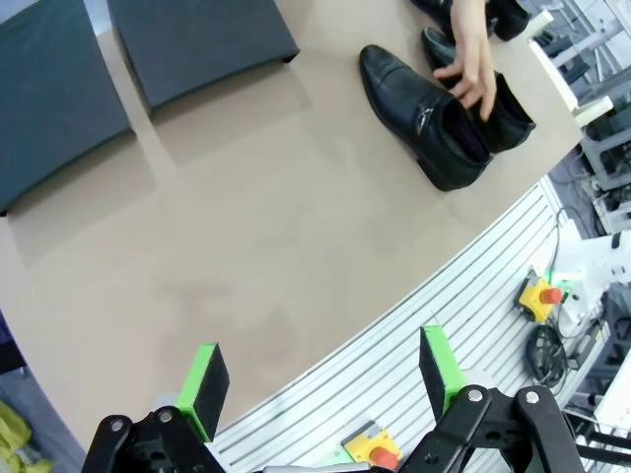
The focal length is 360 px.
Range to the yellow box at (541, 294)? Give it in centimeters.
66.9 centimeters.
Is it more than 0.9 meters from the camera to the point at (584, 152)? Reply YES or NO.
YES.
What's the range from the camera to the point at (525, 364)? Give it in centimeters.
71.8 centimeters.
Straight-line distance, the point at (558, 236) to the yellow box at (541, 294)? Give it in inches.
8.9 inches.
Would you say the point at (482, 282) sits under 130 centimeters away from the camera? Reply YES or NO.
YES.
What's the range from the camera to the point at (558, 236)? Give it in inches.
31.1 inches.
